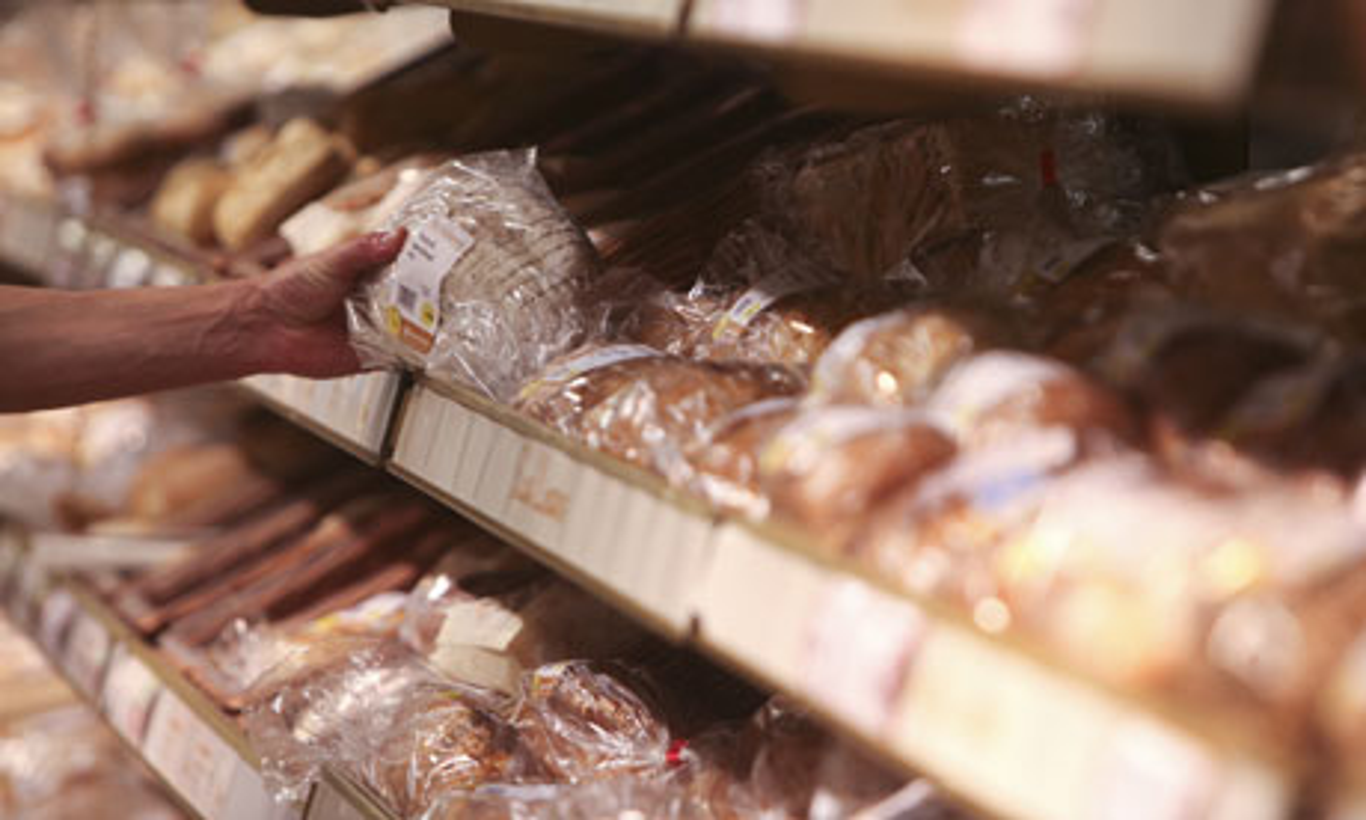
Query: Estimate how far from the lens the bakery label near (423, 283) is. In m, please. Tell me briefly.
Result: Looks like 1.44 m.
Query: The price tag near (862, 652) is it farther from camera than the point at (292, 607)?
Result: no
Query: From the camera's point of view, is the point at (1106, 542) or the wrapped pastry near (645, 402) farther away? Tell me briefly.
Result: Probably the wrapped pastry near (645, 402).
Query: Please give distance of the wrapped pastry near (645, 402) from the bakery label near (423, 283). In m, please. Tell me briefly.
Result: Just about 0.24 m.
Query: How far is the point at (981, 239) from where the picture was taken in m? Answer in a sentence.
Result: I'd estimate 1.43 m.
